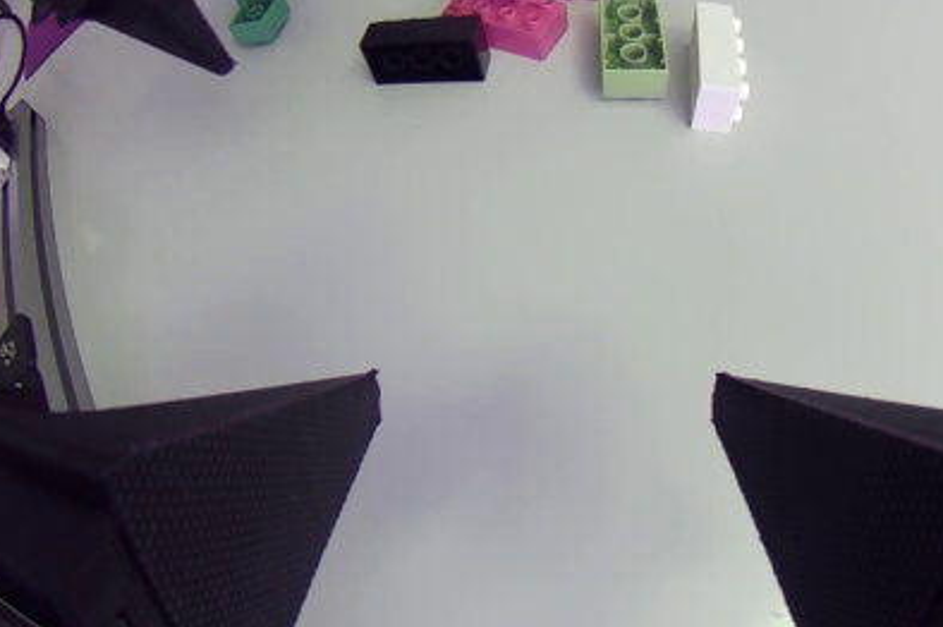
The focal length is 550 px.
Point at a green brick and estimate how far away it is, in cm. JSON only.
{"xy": [635, 63], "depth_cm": 24.6}
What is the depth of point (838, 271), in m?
0.213
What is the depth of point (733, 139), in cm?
24.7
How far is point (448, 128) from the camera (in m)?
0.263
